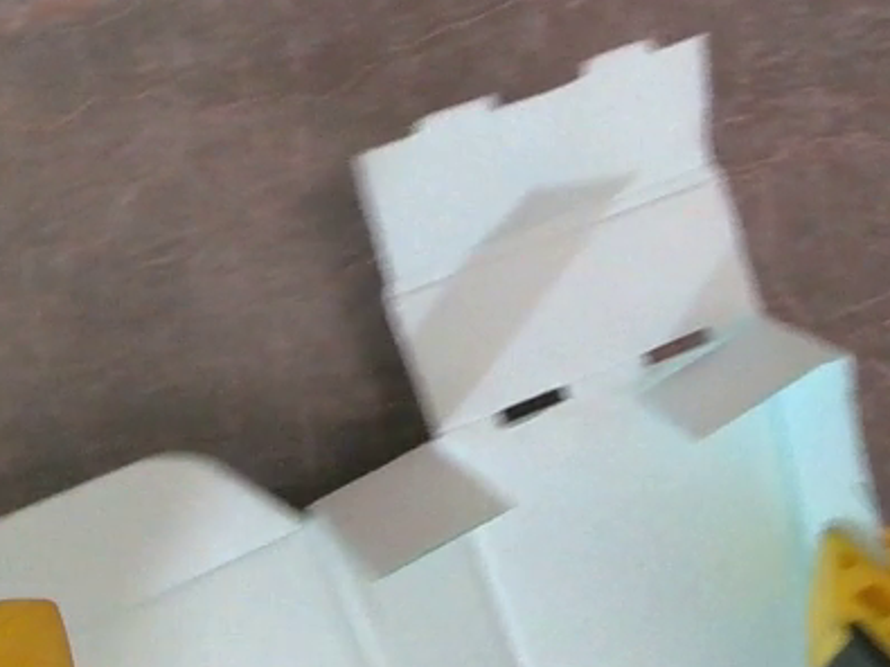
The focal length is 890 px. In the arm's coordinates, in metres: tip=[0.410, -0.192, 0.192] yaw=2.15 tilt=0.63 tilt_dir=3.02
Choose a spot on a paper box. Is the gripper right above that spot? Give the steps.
Paper box: at (616, 539)
Spot straight below the gripper: (251, 430)
Offset right in the image: about 0.097 m
Offset up in the image: about -0.034 m
Image right, in the arm's axes = (cos(yaw), sin(yaw)) = (cos(2.15), sin(2.15)) = (-0.547, 0.837)
Image up, in the arm's axes = (-sin(yaw), cos(yaw)) = (-0.837, -0.547)
Move = offset right * image right + offset up * image up = 0.097 * (-0.547, 0.837) + (-0.034) * (-0.837, -0.547) = (-0.025, 0.100) m
New position = tip + move = (0.410, -0.192) + (-0.025, 0.100) = (0.385, -0.092) m
Distance to move = sqrt((-0.025)^2 + 0.100^2) = 0.103 m
Lined up (within 0.02 m)? 0.103 >= 0.02, so no
